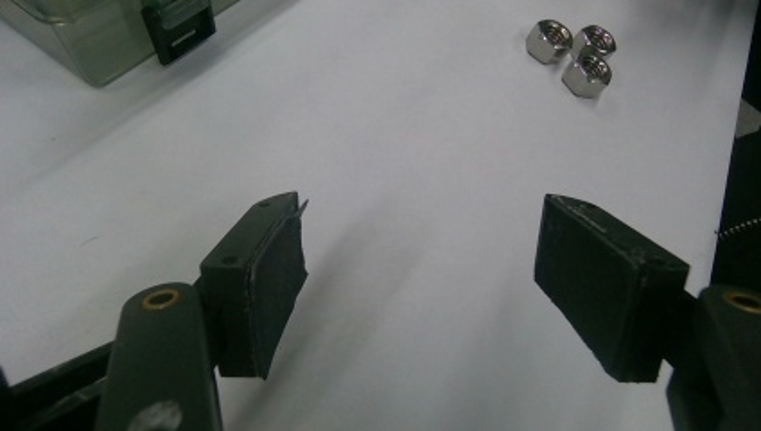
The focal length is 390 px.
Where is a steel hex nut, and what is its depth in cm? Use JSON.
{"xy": [548, 40], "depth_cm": 20.3}
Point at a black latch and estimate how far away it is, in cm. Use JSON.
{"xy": [178, 20], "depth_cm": 13.8}
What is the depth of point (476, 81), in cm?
19.3
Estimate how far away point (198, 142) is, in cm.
14.4
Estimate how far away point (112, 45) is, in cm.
13.4
